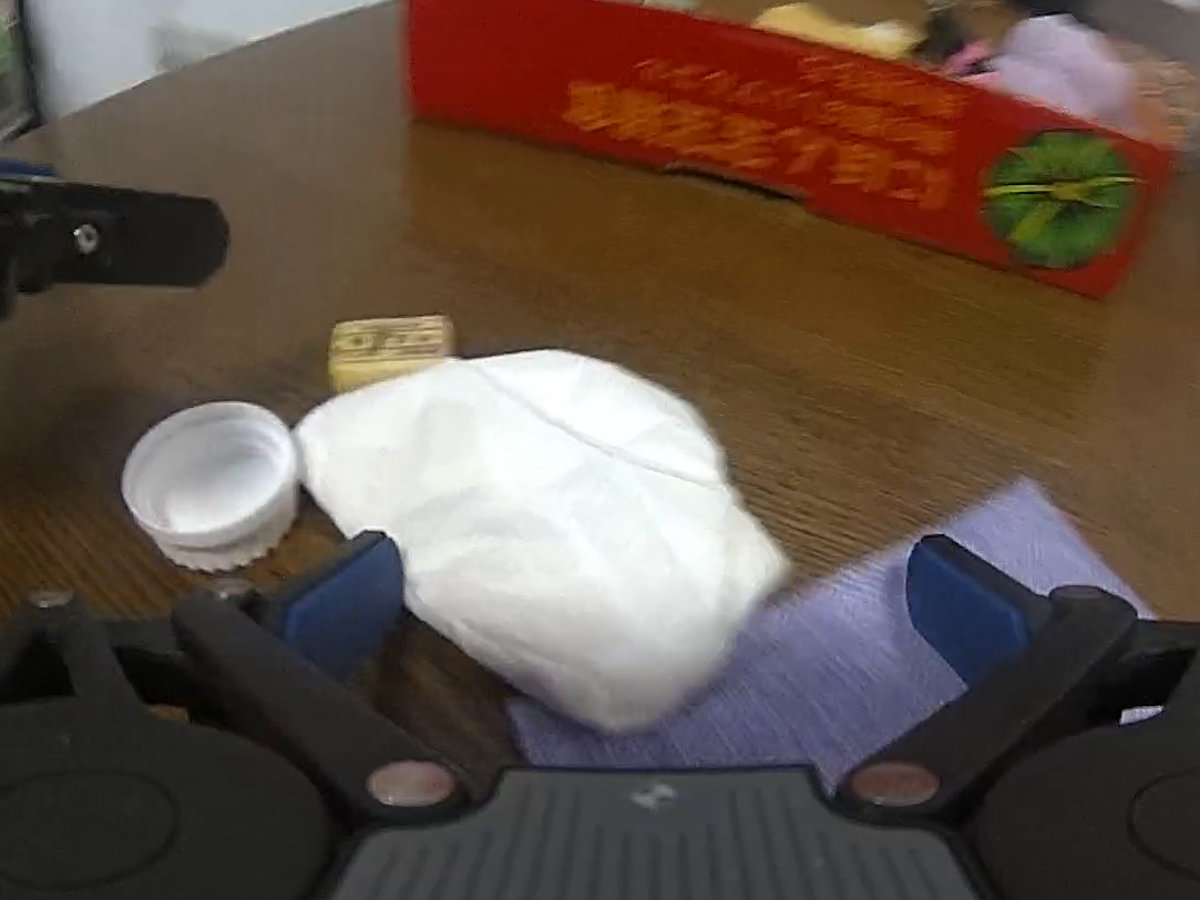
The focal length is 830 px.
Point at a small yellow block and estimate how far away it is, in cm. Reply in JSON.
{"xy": [390, 349], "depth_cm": 20.6}
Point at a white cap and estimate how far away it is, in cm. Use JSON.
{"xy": [213, 480], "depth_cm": 16.1}
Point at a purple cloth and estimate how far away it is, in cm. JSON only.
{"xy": [878, 646], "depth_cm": 15.9}
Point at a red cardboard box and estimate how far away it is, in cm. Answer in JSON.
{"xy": [767, 136], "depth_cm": 30.8}
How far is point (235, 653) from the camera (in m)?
0.072
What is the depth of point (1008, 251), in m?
0.297
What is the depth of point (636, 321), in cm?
24.9
